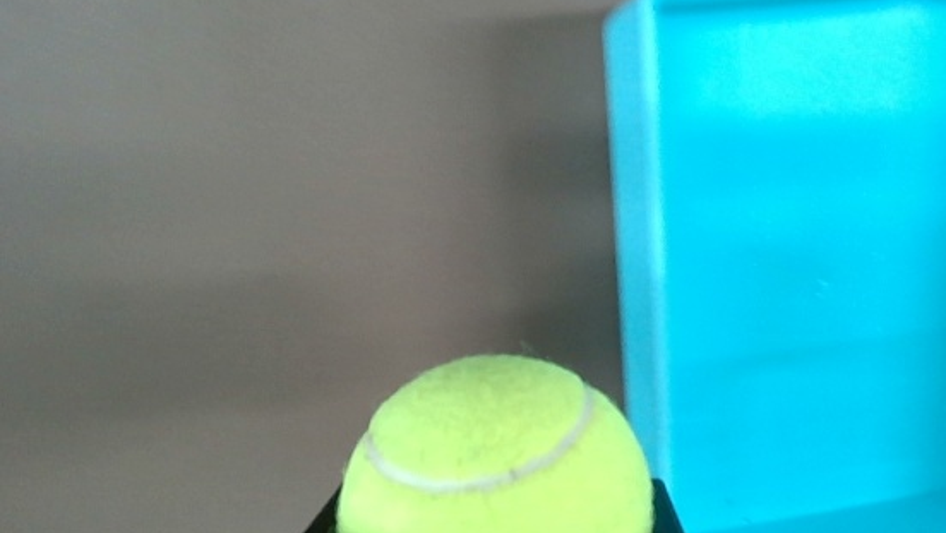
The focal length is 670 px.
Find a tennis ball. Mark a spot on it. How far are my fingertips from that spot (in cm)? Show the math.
Where the fingertips would meet: pixel (509, 509), depth ≈ 16.4 cm
Tennis ball: pixel (492, 521), depth ≈ 11.7 cm
Ahead = object depth − fingertip depth = 11.7 − 16.4 = -4.7 cm
Right of the fingertips ≈ 0.0 cm
Down from the fingertips ≈ -1.5 cm
Distance = √(ahead² + right² + down²) = √((-4.7)² + 0.0² + (-1.5)²) = 4.9 cm
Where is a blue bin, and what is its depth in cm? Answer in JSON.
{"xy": [854, 120], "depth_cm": 35.0}
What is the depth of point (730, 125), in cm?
34.2
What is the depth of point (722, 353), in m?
0.376
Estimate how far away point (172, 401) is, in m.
0.339
